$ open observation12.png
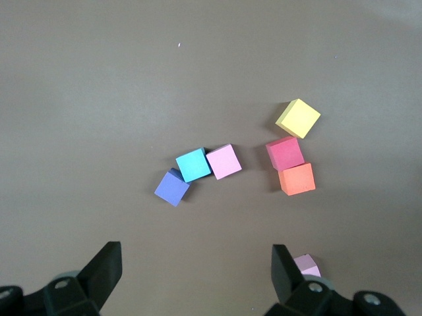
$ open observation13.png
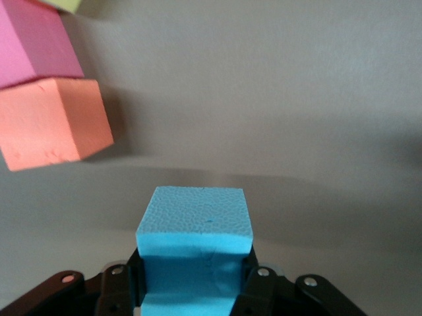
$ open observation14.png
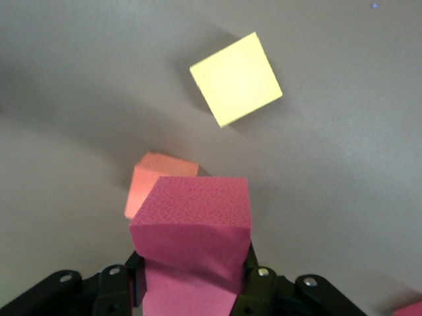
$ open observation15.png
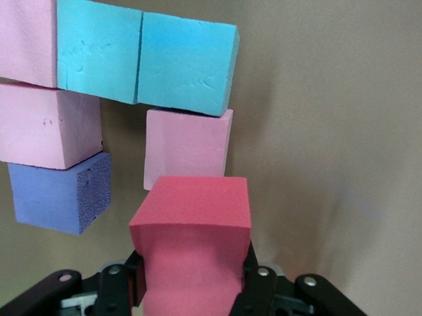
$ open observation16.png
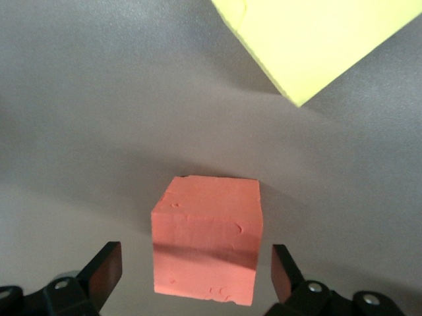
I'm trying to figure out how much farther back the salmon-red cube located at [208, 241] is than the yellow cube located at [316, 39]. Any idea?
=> 39 mm
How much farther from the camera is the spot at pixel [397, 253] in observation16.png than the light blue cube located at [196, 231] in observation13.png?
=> 67 mm
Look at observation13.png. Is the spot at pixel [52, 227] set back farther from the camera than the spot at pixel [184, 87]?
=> Yes
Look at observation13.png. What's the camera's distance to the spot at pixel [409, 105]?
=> 217 mm
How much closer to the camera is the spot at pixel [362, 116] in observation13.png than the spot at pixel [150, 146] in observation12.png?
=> 398 mm
